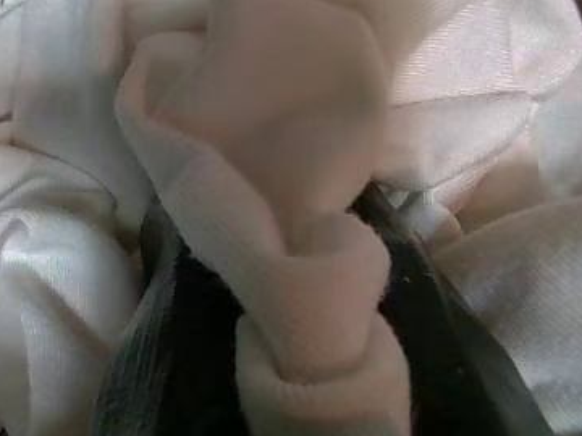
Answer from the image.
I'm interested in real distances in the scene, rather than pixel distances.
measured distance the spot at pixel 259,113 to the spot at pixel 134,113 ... 1.3 cm.
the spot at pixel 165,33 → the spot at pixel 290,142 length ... 2.9 cm.
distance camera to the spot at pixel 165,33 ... 8.0 cm.
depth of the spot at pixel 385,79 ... 7.1 cm.
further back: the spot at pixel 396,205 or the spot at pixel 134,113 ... The spot at pixel 396,205.
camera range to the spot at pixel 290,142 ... 6.2 cm.
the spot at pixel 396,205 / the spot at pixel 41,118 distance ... 5.9 cm.
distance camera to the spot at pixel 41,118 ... 10.3 cm.
